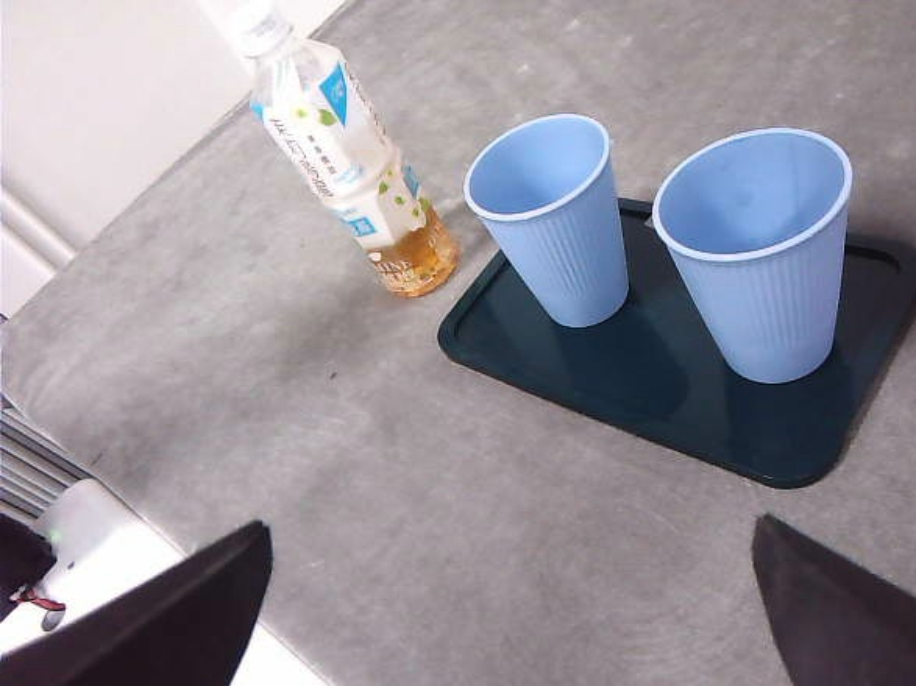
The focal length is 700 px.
(1) If the cap @ x=258, y=27 were shoved to the right across the picture, would it head toward the edge or the middle?
(A) the middle
(B) the edge
Solution: A
(2) Sharing only one half of the picture, right or left, which half would mostly leave out the bottle @ x=309, y=102?
(A) left
(B) right
Solution: B
(3) For someone facing the lens head-on, which arm, right or left, would have to reach across their body to touch the bottle @ x=309, y=102?
(A) right
(B) left
Solution: B
